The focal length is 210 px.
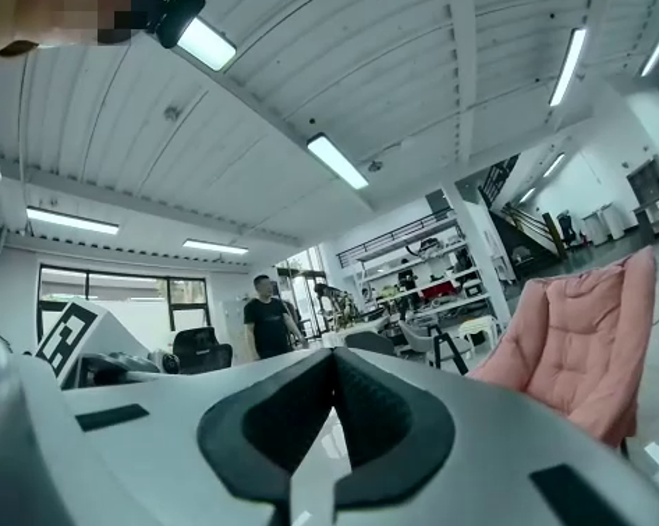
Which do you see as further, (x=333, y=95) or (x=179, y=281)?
(x=179, y=281)

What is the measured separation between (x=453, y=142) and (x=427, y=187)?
0.96m

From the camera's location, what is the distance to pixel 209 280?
14.813 feet

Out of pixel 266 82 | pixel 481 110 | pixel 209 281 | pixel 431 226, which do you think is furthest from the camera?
pixel 209 281

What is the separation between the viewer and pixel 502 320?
2.65 meters

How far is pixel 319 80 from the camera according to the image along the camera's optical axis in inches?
59.12

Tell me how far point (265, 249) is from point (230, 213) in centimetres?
150.8

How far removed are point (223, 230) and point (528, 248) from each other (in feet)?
21.83

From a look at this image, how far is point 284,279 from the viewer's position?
483.4 cm

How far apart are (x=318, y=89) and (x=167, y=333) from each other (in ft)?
16.31

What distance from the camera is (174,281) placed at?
4108 millimetres

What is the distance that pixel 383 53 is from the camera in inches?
51.77

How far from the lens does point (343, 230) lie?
13.914 feet

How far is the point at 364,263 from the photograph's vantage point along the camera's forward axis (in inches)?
157.82

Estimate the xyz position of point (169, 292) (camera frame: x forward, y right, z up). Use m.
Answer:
(3.950, -3.448, -0.692)

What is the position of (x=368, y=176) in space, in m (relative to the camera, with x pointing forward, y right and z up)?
(3.149, 0.619, 1.382)

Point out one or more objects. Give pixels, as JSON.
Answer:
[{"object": "seat", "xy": [583, 344]}]

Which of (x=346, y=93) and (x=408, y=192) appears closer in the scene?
(x=346, y=93)
